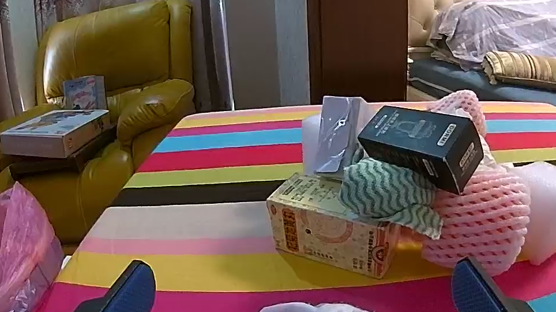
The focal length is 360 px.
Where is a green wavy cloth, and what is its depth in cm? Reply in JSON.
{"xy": [380, 190], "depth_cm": 23.5}
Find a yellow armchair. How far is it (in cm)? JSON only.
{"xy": [136, 45], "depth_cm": 140.3}
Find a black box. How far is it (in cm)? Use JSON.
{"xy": [441, 146], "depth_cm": 22.6}
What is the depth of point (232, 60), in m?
1.639
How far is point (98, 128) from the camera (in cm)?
113.1
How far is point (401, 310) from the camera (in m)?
0.224
